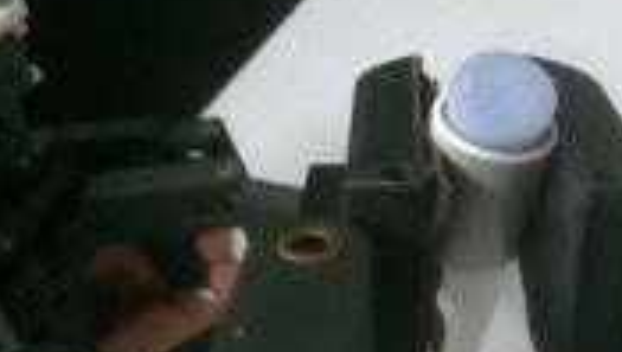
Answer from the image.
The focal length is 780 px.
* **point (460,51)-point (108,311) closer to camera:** Point (108,311)
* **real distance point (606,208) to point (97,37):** 838 millimeters
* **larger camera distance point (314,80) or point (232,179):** Point (314,80)
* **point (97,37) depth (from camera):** 855 millimeters
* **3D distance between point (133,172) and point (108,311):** 43 millimeters
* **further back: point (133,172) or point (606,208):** Point (133,172)
